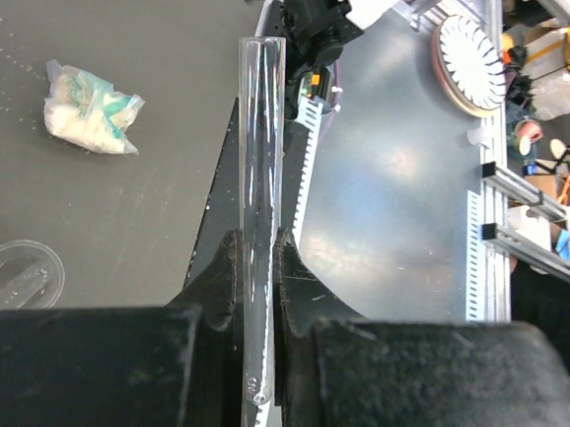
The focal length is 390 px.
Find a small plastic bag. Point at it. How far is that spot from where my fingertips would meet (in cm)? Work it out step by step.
Where the fingertips would meet: pixel (261, 240), depth ≈ 14.9 cm
Small plastic bag: pixel (91, 115), depth ≈ 35.6 cm
Forward = object depth − fingertip depth = 35.6 − 14.9 = 20.7 cm
Right of the fingertips ≈ -15.7 cm
Down from the fingertips ≈ -8.9 cm
Total distance = √(forward² + right² + down²) = √(20.7² + (-15.7)² + (-8.9)²) = 27.5 cm
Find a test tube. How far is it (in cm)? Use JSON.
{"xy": [261, 54], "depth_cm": 12.6}
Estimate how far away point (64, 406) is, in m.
0.029
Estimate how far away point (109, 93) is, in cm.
37.4
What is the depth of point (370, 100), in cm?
61.8
